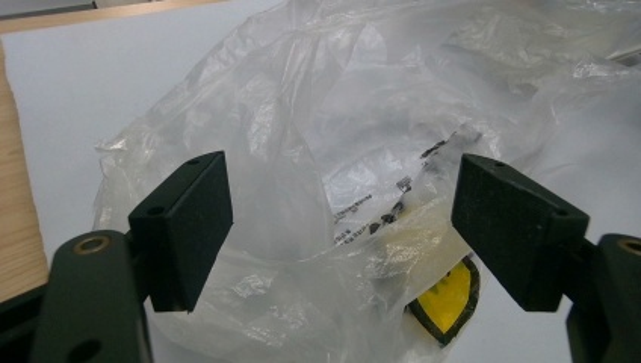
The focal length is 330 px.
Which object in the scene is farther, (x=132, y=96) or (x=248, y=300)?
(x=132, y=96)

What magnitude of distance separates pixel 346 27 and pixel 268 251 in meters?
0.151

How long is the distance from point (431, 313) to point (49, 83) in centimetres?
34.8

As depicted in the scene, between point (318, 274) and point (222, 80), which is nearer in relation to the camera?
point (318, 274)

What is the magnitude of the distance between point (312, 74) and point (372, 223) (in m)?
0.094

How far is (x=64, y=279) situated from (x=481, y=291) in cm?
22.2

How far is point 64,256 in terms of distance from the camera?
0.064 metres

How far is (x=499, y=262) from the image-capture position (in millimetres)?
87

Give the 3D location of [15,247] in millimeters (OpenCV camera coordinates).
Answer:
(-197, 42, 210)

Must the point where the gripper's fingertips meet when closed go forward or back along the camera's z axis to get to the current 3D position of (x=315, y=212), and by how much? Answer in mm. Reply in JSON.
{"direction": "forward", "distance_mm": 45}

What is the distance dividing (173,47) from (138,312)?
1.118ft

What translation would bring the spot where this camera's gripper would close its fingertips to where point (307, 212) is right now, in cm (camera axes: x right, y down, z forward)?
(-1.1, 1.9, 4.7)

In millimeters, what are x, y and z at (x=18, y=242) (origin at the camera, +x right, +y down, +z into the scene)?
(-196, 40, 212)

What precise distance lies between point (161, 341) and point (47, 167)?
160 millimetres

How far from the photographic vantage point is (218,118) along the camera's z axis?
18.2cm

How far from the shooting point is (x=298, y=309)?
0.132 meters

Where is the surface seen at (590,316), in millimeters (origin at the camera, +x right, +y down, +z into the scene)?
(54, 27, 66)

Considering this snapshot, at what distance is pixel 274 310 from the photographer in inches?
5.12

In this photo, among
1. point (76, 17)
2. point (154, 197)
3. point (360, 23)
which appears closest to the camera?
point (154, 197)

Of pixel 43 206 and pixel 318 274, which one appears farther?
pixel 43 206

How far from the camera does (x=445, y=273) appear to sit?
147mm

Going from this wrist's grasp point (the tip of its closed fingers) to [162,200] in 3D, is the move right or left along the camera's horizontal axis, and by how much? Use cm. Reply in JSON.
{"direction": "left", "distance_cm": 4.1}

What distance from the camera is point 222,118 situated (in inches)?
7.12

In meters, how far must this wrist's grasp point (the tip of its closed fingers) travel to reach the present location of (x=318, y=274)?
0.051

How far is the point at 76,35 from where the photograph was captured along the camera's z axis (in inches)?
12.70

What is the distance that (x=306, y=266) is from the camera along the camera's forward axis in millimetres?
135

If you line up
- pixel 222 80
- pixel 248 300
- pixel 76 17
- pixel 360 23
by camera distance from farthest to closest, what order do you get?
pixel 76 17 > pixel 360 23 > pixel 222 80 > pixel 248 300
